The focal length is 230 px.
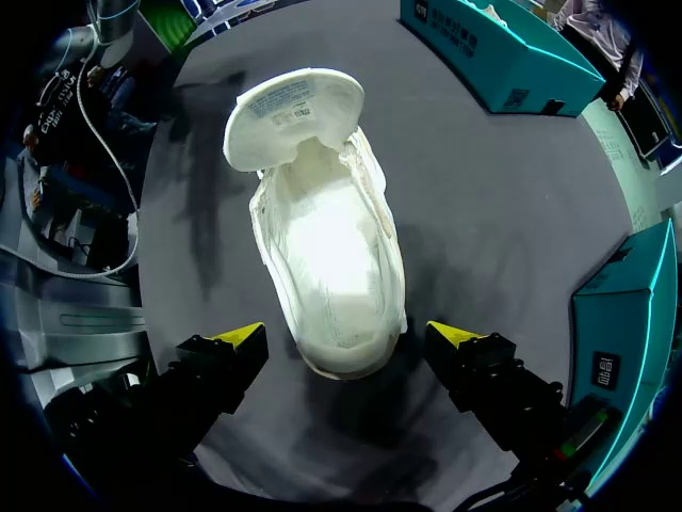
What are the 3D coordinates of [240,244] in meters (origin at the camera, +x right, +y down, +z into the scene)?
(-0.124, 0.000, 0.248)

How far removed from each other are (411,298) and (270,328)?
0.153m

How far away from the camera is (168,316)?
0.244m

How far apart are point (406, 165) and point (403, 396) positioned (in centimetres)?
25.6

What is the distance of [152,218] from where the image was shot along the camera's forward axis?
11.08 inches

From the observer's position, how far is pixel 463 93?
257 mm

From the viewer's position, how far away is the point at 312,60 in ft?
1.009

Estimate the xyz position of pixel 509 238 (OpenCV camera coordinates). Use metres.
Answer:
(0.190, -0.008, 0.211)

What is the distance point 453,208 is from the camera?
0.742 ft

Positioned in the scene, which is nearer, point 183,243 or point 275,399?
point 275,399

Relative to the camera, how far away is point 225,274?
0.798ft

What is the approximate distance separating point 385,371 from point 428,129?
0.949ft

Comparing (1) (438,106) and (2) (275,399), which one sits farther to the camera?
(1) (438,106)

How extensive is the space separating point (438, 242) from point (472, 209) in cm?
5.9

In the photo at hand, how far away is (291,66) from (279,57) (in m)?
0.066

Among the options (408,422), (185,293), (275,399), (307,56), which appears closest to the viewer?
(408,422)

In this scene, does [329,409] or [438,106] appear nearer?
[329,409]

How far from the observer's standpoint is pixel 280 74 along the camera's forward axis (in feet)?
1.011

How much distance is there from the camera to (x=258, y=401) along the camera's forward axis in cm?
20.9

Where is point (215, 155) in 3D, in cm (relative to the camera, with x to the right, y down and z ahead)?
(-19.7, -13.7, 28.4)

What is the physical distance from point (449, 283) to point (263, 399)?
0.817ft

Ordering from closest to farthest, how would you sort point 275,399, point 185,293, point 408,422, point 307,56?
point 408,422, point 275,399, point 185,293, point 307,56

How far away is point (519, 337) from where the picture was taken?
18.7 centimetres
